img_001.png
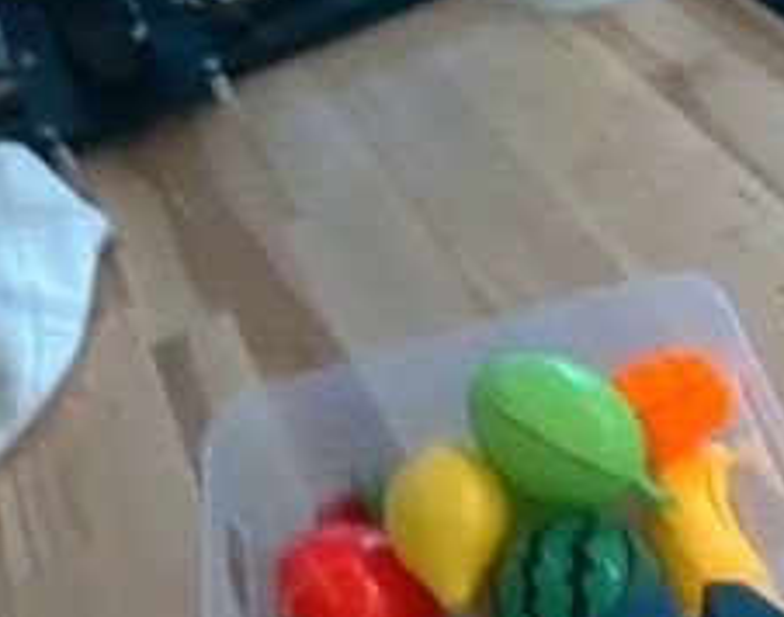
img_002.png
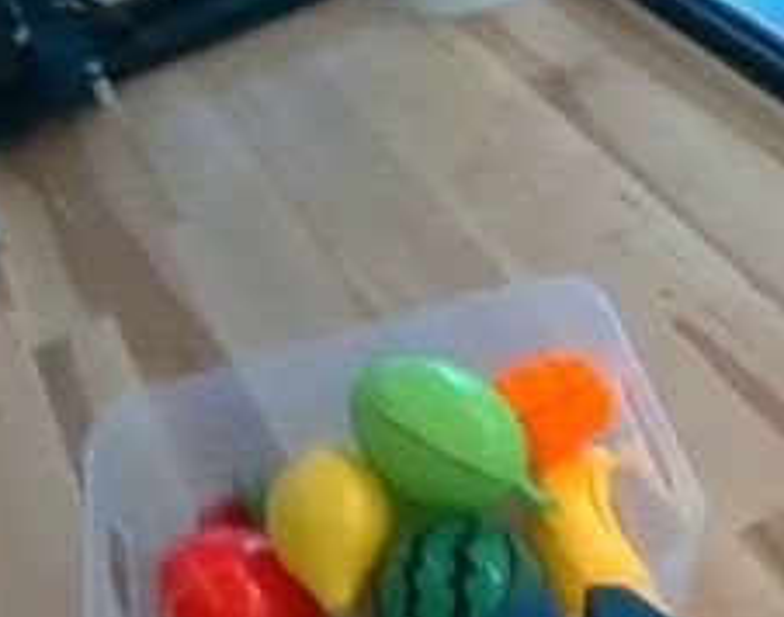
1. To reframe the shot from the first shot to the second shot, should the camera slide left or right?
Right.
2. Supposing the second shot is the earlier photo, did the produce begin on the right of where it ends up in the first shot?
No.
